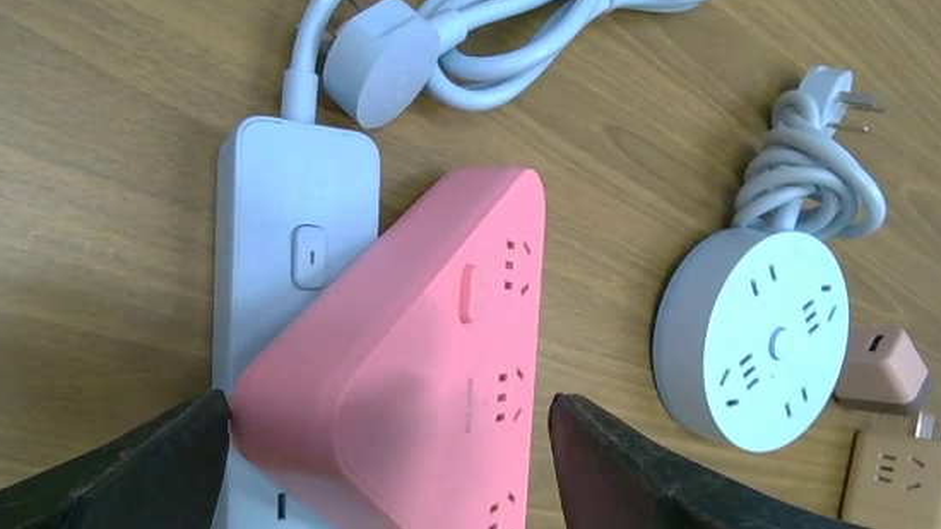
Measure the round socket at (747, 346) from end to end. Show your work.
Real span ≈ 9.2 cm
Opposite edges: (724, 442), (776, 234)
Span in pixels = √((776 - 724)² + (442 - 234)²) = 214 px
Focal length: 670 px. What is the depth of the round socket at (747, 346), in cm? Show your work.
Depth = focal length · real span / span in pixels = 670 · 9.2 / 214 = 28.8 cm
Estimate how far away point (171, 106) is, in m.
0.194
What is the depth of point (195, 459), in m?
0.128
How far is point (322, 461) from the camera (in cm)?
14.8
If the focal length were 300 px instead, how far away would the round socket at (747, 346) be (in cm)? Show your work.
Depth = focal length · real span / span in pixels = 300 · 9.2 / 214 = 12.9 cm
